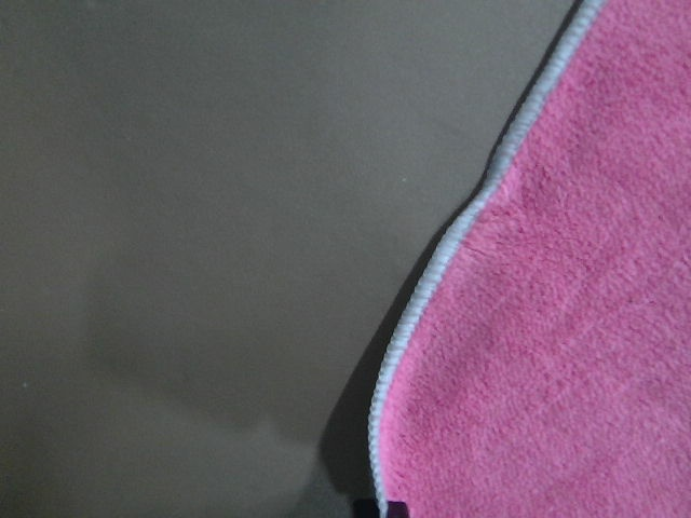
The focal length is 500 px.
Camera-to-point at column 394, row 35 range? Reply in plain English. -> I'd estimate 0.164 meters.
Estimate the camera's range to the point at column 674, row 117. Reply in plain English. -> Roughly 0.165 meters.
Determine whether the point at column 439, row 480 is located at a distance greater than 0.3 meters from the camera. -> no
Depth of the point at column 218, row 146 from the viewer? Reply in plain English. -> Around 0.165 meters.
